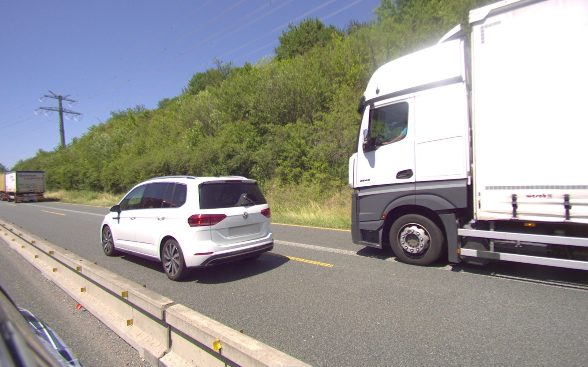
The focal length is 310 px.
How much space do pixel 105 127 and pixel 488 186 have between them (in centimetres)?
6713

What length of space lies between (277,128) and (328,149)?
12.5 ft

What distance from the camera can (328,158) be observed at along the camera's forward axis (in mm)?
15615

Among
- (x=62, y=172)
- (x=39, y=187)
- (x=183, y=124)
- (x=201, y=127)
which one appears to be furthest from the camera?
(x=62, y=172)

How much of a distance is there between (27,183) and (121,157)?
384 inches

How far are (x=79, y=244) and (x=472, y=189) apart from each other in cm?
908

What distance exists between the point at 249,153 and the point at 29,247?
40.8 feet

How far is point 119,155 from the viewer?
3566cm

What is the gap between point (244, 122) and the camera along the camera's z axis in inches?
811

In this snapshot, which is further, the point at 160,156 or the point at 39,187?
the point at 39,187

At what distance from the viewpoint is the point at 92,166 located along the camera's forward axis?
116 feet

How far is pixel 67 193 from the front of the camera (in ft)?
146

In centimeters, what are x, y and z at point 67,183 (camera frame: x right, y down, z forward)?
(-3185, 10, 4382)

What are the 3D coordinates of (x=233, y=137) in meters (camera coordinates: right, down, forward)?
(-3.68, -2.85, 19.94)

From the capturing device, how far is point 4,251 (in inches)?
290

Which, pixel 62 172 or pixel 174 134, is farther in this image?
pixel 62 172

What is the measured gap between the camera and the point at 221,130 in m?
24.0

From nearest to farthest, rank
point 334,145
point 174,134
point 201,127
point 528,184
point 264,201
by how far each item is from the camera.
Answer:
point 264,201 → point 528,184 → point 334,145 → point 201,127 → point 174,134

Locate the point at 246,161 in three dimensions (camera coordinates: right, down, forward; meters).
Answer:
(-2.67, -1.27, 19.09)

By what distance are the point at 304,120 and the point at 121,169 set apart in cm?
2149

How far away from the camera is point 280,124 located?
2041 centimetres

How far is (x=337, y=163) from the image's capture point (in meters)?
14.9
